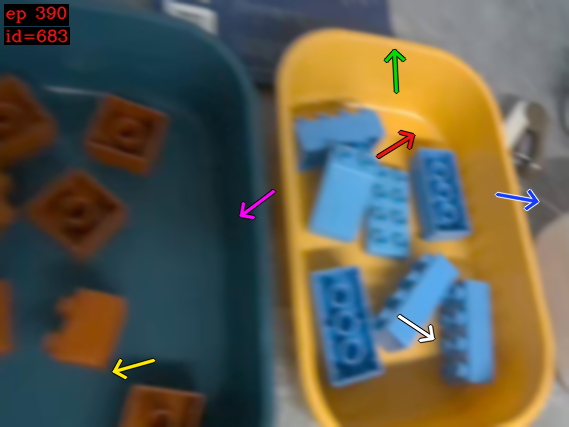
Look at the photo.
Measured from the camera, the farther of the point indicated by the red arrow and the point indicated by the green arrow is the point indicated by the red arrow.
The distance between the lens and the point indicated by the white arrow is 332 mm.
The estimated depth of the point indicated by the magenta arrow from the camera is 289 mm.
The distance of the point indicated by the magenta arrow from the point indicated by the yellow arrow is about 98 mm.
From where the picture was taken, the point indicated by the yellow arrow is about 290 mm away.
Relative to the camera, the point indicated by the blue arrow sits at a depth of 401 mm.
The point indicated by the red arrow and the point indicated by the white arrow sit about 150 mm from each other.
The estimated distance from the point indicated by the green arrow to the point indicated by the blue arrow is 189 mm.
